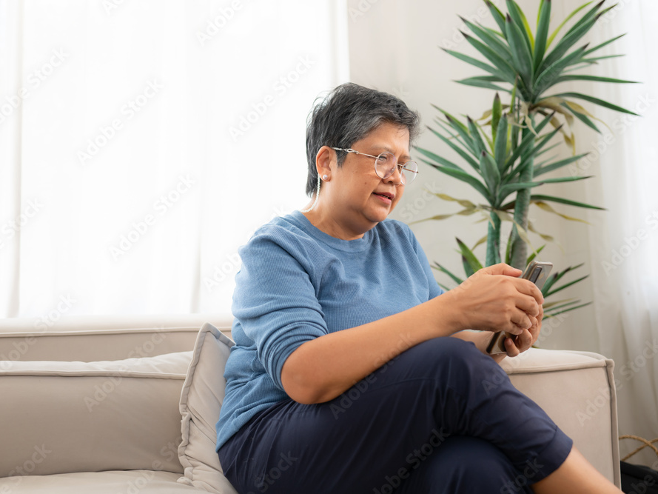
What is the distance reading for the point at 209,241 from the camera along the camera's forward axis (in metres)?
2.18

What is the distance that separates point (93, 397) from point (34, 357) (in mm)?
369

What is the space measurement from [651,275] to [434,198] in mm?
936

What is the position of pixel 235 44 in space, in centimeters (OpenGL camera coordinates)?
(-41, 89, -226)

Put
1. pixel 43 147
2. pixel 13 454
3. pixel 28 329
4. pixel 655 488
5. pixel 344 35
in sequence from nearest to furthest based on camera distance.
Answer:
pixel 13 454
pixel 28 329
pixel 655 488
pixel 43 147
pixel 344 35

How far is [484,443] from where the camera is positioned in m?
0.77

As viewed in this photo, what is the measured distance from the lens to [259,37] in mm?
2287

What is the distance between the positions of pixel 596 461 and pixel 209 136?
1797 mm

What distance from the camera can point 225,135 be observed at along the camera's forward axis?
2228 mm

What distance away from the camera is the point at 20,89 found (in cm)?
197

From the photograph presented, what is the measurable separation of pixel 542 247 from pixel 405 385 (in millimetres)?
1368

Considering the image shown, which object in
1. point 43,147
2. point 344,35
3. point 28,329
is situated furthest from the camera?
point 344,35

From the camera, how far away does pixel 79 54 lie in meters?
2.05

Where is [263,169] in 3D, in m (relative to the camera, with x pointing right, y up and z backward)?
(-0.29, 0.34, -2.27)

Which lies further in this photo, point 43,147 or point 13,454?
point 43,147

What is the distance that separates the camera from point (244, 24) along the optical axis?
2.27 metres

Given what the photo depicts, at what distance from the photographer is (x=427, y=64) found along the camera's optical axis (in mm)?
2489

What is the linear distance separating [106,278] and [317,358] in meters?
1.47

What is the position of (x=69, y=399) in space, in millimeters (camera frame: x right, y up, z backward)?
(-557, -328, -1096)

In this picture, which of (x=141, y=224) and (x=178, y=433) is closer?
(x=178, y=433)

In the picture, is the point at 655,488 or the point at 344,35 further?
the point at 344,35

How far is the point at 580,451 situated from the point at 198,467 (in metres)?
0.78

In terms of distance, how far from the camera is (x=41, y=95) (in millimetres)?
1992
